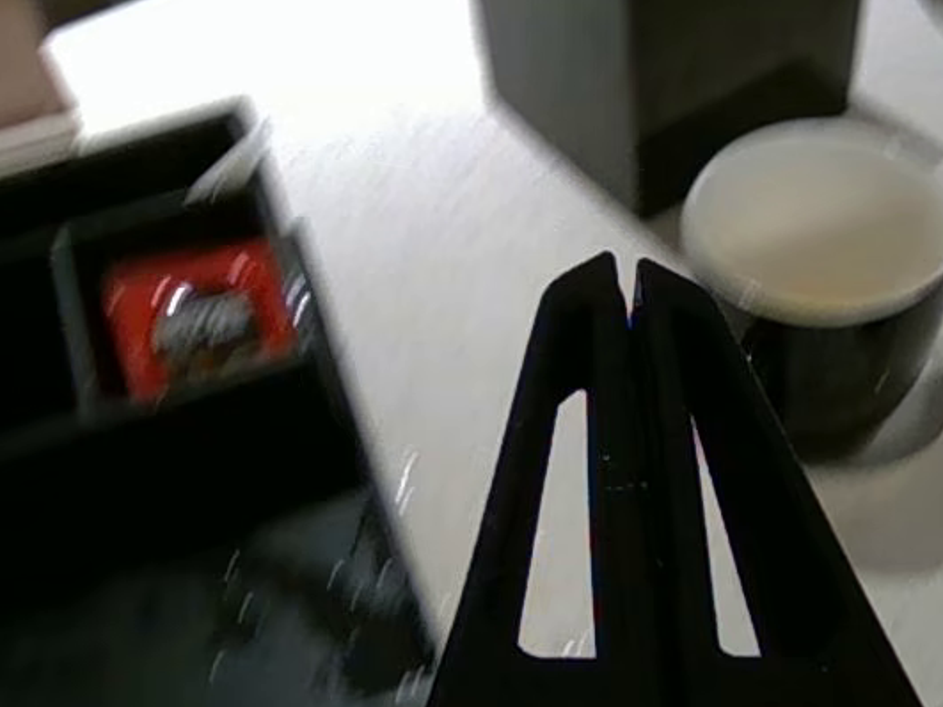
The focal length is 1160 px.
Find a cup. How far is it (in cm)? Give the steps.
Pixel: (821, 217)
Edges: (761, 131), (910, 389)
Span in the image = sqrt((910 - 761)^2 + (389 - 131)^2) = 298 px
Actual span ≈ 10.4 cm
Depth = focal length * actual span / span in the image = 1160 * 10.4 / 298 = 40.5 cm
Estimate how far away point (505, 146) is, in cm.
57.7
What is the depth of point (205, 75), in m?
0.641
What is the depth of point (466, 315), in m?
0.504
